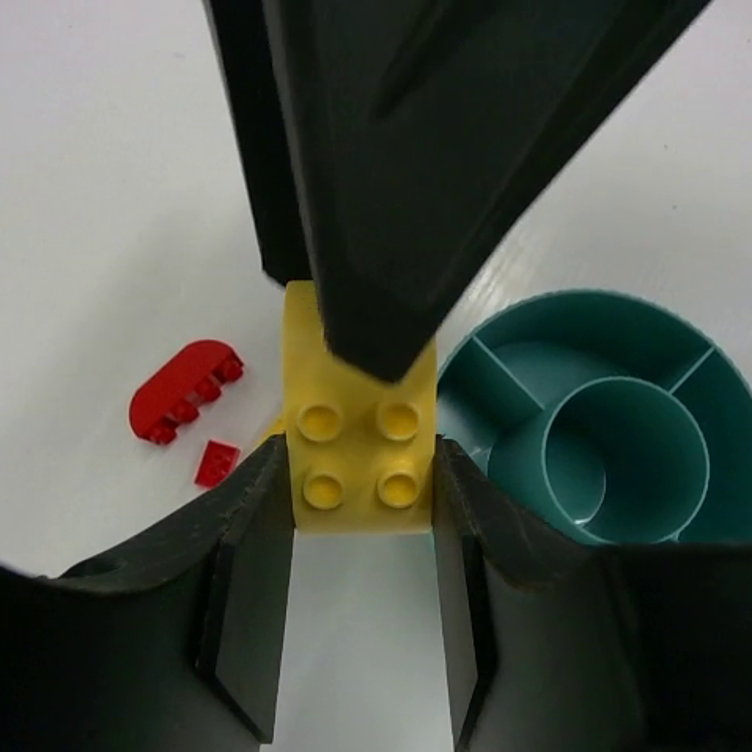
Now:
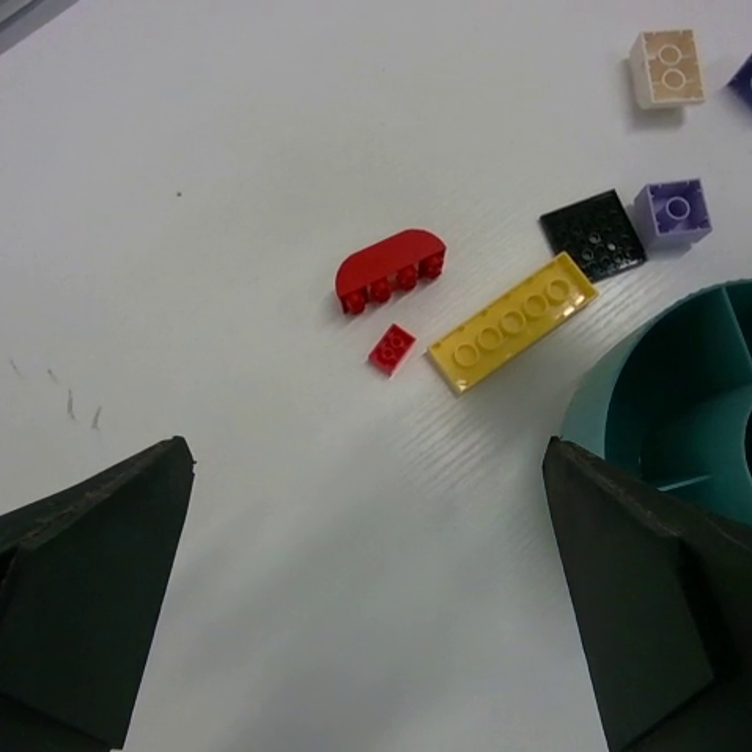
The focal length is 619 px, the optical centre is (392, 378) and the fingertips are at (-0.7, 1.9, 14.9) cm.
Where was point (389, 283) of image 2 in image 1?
[190, 403]
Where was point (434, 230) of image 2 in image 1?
[214, 336]
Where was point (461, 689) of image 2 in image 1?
out of view
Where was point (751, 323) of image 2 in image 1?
[520, 356]
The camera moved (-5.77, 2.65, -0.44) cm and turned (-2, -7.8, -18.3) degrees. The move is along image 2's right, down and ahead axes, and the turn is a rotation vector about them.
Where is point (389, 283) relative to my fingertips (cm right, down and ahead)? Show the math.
Same point in image 1: (190, 403)
Lens distortion: small
Corrected for the turn = (190, 403) rotated by (2, 7.8, 18.3) degrees = (284, 332)
Disparity in x = 284 - 389 = -105 px
Pixels from centre = 284 - 392 = -108 px
Depth = (focal length * move right - pixels from centre * move ahead) / disparity = (619 * (-5.77) - (-108) * (-0.44)) / (-105) = (-3571.63 - 47.52) / (-105) = -3619.15 / (-105) = 34.5 cm
Right of the camera = (x - centre x) * depth / focal length = (389 - 392) * 34.5 / 619 = -0.2 cm
Down from the camera = (y - centre y) * depth / focal length = (283 - 378) * 34.5 / 619 = -5.3 cm
Offset = (right, down, depth) - fingertips = (-0.2, -5.3, 34.5) - (-0.7, 1.9, 14.9) = (0.5, -7.2, 19.6) cm
Between the fingers? no
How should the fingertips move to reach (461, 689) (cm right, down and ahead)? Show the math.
Same point in image 1: out of view, so can't triangulate
Depth by eye ~ 31.6 cm
Right of the camera ~ 3.5 cm
Down from the camera ~ 16.1 cm
Offset = (right, down, depth) - fingertips = (3.5, 16.1, 31.6) - (-0.7, 1.9, 14.9) = (4.2, 14.2, 16.7) cm
Between the fingers? no
